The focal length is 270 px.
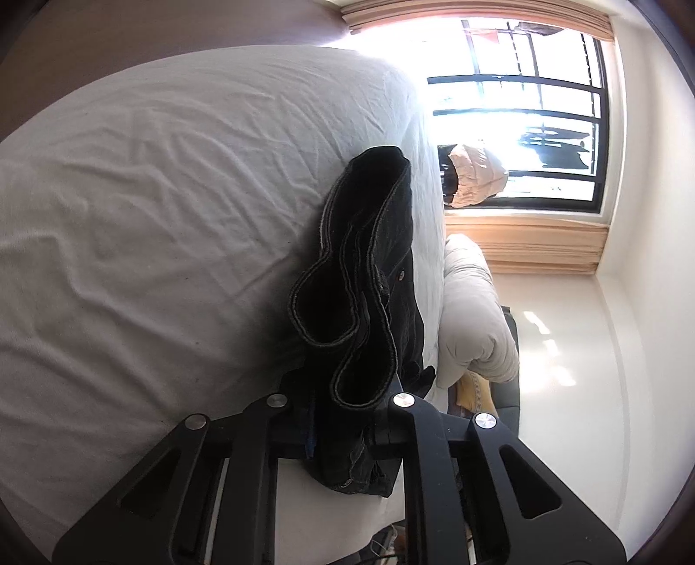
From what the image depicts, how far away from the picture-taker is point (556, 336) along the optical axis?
200.3 cm

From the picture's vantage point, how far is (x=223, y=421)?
6.7cm

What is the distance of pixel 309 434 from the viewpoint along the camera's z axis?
0.07 meters

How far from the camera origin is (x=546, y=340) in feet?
6.65

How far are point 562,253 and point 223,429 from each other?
318.3 cm

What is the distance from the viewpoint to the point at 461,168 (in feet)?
6.24

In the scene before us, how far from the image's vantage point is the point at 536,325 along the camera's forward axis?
2.17 metres

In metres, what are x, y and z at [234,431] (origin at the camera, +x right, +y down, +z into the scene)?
(-0.031, 0.043, 0.063)

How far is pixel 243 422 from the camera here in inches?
2.46

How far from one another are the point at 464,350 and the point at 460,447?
53.81 inches

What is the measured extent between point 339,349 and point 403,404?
0.091 feet

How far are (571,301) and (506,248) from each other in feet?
3.38

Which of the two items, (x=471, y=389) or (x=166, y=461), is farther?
(x=471, y=389)

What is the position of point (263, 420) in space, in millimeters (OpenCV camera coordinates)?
(-22, 39, 65)

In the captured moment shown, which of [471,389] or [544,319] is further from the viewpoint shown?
[544,319]

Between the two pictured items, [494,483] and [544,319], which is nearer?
[494,483]

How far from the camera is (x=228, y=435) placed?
6.1cm
